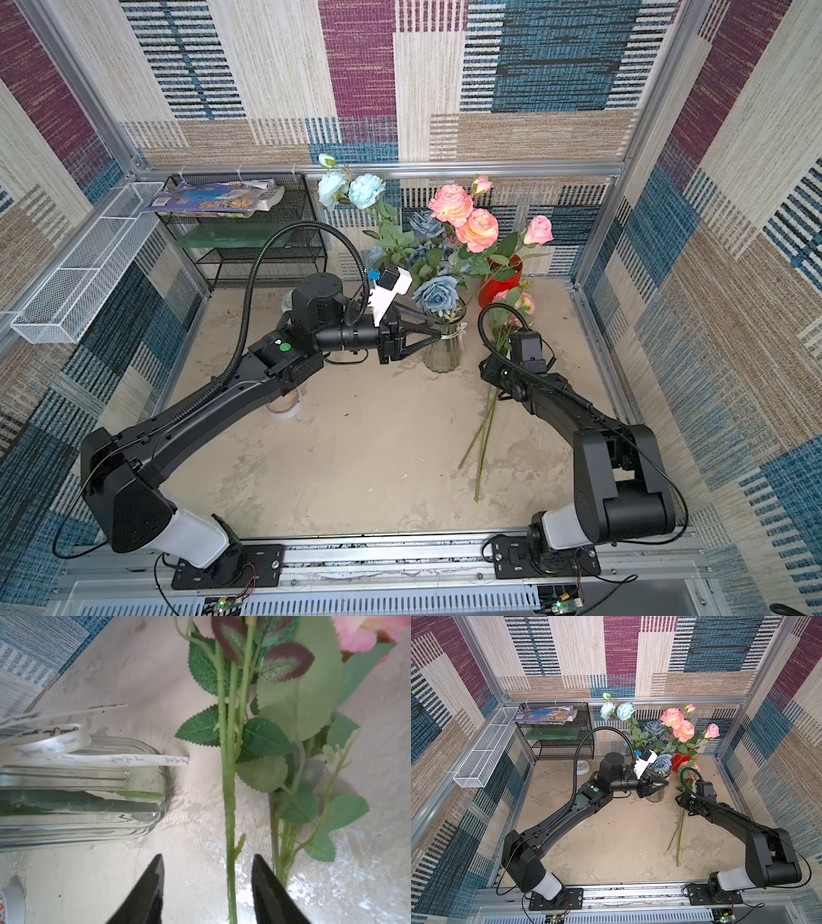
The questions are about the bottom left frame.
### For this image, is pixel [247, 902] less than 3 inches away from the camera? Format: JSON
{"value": false}

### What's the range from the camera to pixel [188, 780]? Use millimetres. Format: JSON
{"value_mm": 194}

